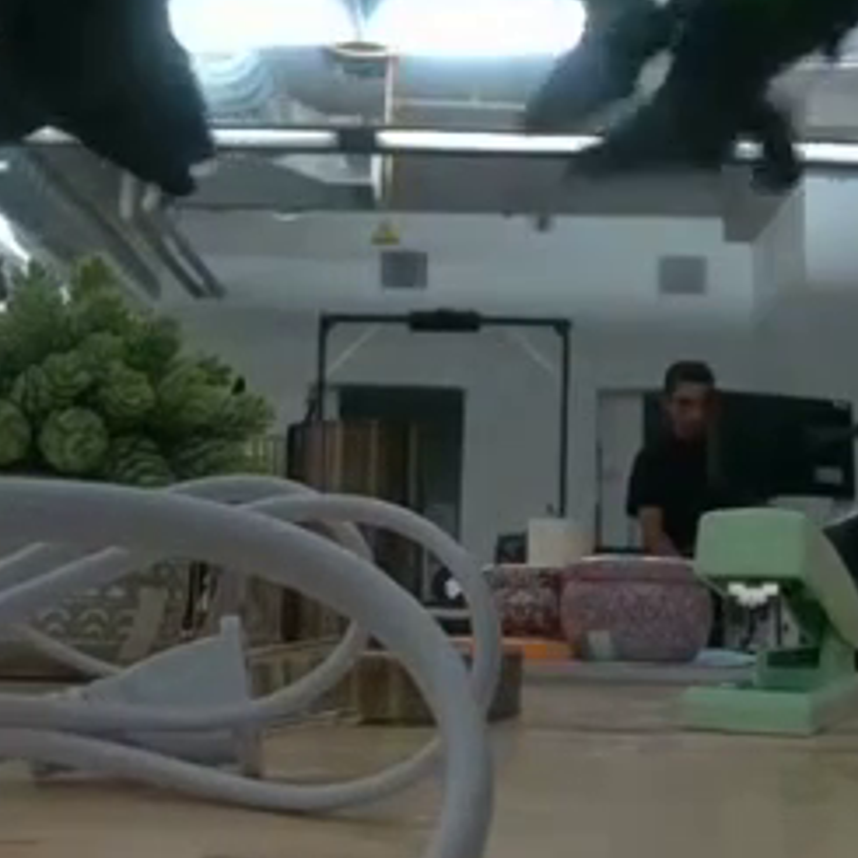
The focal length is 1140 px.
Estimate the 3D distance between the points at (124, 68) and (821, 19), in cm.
28.8
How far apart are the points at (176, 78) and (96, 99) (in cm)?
4.6
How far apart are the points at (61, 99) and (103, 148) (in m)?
0.023
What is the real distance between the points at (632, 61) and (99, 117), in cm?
23.1
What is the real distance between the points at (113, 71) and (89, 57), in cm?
0.9
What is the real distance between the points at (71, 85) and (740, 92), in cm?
28.9
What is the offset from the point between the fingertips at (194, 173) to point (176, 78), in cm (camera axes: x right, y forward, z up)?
-0.2, -2.0, 2.8
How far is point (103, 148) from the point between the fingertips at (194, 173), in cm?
3.9
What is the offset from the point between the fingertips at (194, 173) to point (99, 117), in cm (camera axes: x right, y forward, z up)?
-3.7, 0.6, 2.3
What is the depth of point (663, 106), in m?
0.570
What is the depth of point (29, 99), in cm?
43.4
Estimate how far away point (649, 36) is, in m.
0.489
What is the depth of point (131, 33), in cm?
40.3
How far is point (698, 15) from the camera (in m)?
0.500
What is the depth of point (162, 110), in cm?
40.6
